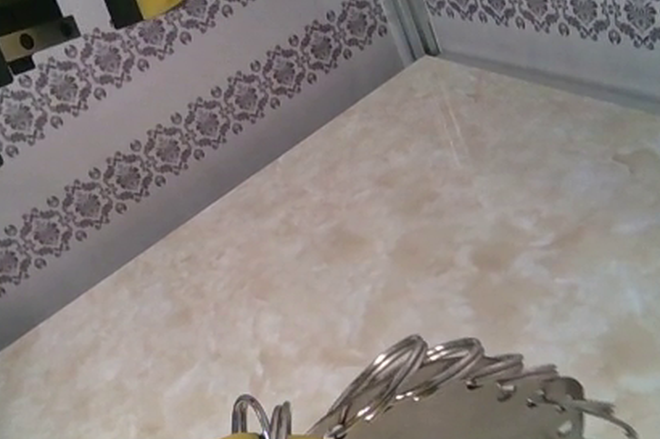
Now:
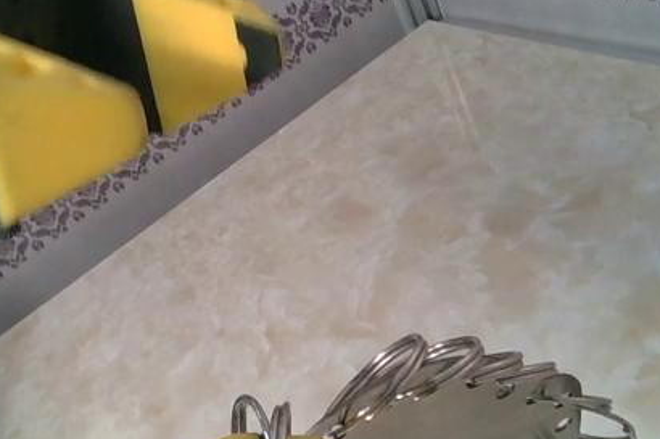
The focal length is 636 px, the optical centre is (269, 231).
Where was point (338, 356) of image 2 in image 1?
[328, 382]
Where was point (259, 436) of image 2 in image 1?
on the gripper
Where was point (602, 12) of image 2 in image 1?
[591, 55]
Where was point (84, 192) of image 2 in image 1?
[87, 212]
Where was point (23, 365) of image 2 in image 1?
[22, 381]
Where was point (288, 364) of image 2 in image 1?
[281, 388]
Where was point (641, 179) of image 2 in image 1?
[622, 220]
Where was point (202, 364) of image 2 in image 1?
[197, 385]
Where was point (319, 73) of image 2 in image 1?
[319, 102]
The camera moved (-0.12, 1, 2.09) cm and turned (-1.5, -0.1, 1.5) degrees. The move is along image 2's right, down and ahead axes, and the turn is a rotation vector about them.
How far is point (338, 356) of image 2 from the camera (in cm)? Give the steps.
In image 1: (328, 382)
Lens distortion: small
Without the rotation = (328, 382) rotated by (1.5, 0.1, -1.5) degrees = (332, 363)
Shift in y = 363 - 356 = 7 px, too small to triangulate
Depth by eye ≈ 47.0 cm
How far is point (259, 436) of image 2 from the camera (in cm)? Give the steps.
In image 1: it moves with the camera, so can't triangulate
Depth by eye ≈ 8.9 cm
